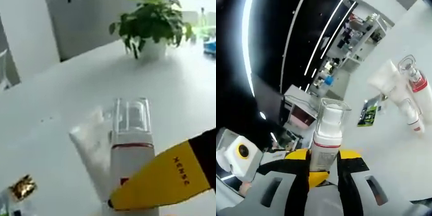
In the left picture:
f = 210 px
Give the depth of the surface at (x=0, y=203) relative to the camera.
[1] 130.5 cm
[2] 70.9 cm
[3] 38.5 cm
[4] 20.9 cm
3
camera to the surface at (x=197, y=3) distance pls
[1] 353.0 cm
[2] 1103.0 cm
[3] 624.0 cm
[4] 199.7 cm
4
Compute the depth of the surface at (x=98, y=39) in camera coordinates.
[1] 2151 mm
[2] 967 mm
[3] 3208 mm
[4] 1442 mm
3
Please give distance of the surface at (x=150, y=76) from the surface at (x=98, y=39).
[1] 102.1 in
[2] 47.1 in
1
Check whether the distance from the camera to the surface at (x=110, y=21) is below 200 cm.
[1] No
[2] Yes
1
